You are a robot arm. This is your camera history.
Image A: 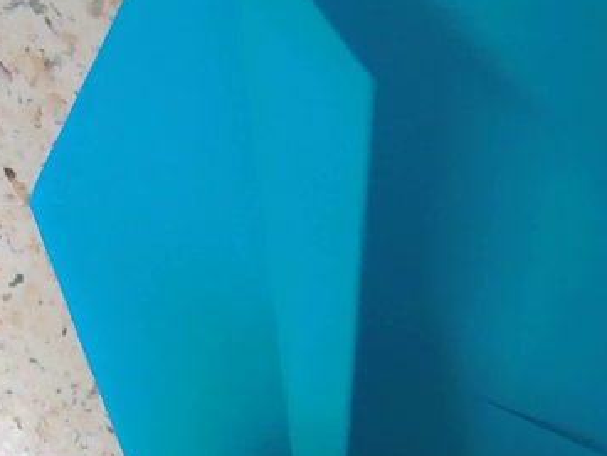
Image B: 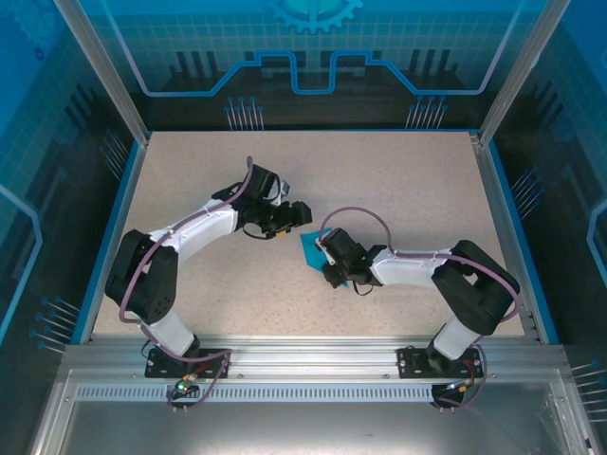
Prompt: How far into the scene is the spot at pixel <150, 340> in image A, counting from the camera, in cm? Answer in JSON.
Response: {"result_cm": 9.6}

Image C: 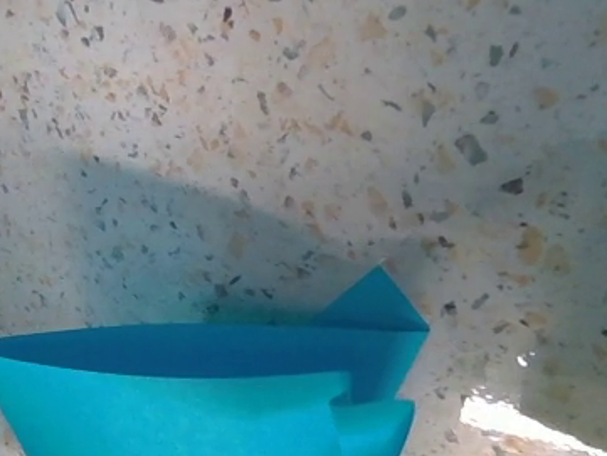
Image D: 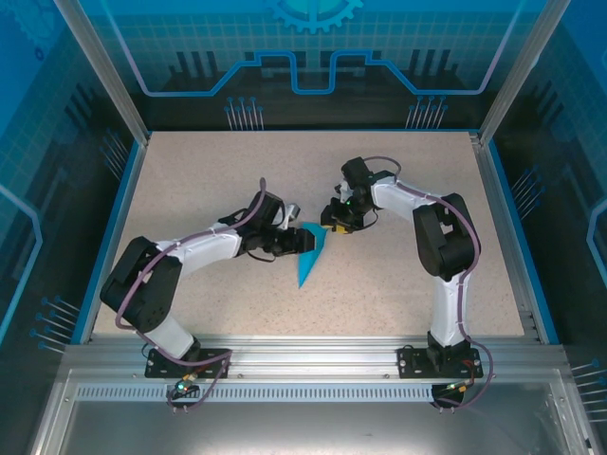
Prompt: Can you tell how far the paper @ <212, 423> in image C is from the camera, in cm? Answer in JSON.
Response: {"result_cm": 10.8}

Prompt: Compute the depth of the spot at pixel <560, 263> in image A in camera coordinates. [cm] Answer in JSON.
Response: {"result_cm": 9.3}

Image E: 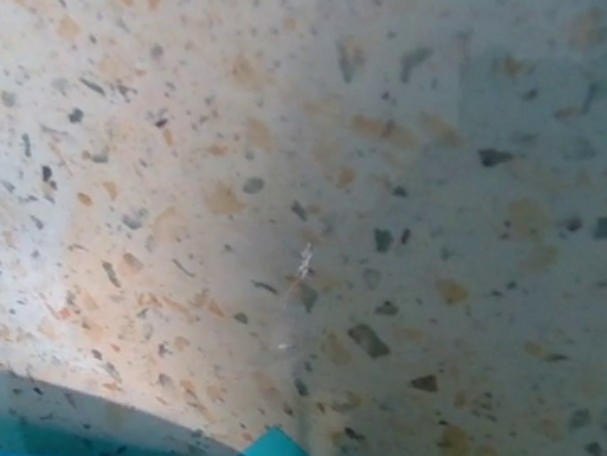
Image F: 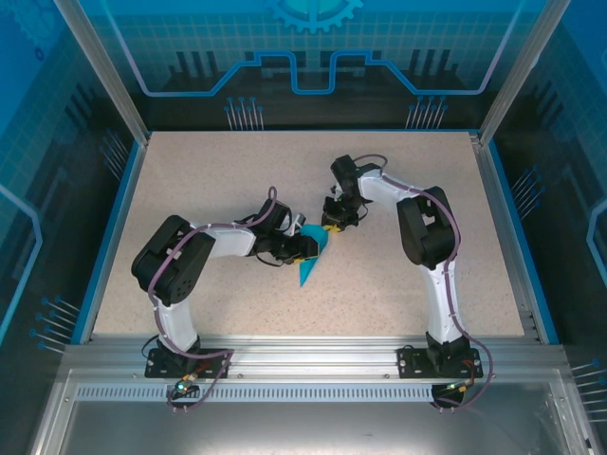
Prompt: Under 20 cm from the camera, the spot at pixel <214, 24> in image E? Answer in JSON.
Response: {"result": true}

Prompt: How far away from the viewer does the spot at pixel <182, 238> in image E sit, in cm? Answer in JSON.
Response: {"result_cm": 7.8}

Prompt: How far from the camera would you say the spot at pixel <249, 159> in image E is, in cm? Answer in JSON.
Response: {"result_cm": 6.9}

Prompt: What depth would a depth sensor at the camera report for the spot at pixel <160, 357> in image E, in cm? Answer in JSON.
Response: {"result_cm": 8.9}

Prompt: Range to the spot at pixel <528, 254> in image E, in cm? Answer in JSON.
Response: {"result_cm": 6.0}

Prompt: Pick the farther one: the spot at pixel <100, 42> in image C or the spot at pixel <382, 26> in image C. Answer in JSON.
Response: {"result": "spot at pixel <100, 42> in image C"}

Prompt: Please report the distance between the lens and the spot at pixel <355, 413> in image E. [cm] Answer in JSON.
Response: {"result_cm": 7.7}

